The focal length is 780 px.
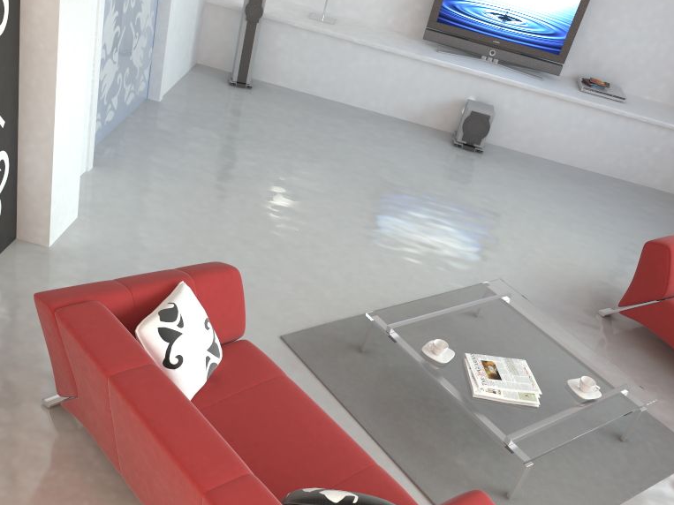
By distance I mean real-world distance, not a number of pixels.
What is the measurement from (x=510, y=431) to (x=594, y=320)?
1.93m

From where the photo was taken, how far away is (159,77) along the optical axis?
6590 millimetres

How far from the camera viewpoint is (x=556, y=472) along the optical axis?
12.8 ft

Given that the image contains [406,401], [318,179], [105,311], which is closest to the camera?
[105,311]

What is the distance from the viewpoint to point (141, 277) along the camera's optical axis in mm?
3287

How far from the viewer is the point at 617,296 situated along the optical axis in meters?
5.66

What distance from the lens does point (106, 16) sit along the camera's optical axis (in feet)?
17.3

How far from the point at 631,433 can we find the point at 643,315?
42.0 inches

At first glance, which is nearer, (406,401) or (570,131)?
(406,401)

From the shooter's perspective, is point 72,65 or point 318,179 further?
point 318,179

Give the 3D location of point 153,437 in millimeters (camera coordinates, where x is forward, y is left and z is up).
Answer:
(2510, 599, -603)

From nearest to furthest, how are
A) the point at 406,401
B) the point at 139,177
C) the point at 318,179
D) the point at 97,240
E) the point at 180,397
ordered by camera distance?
the point at 180,397 → the point at 406,401 → the point at 97,240 → the point at 139,177 → the point at 318,179

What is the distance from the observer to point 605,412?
3.94 meters

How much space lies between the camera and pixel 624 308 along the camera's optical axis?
17.1 feet

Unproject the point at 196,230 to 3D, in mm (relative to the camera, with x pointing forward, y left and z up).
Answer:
(5054, 910, 140)

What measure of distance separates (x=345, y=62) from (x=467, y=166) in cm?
156

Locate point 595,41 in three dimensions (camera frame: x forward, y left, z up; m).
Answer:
(7.73, -2.49, 2.02)

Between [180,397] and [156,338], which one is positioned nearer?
[180,397]

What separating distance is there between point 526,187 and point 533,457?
12.7ft

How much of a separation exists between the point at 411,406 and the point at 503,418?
54 centimetres

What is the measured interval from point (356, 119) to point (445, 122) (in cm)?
90

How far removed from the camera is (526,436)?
3.64m

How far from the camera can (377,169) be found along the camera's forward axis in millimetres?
6558
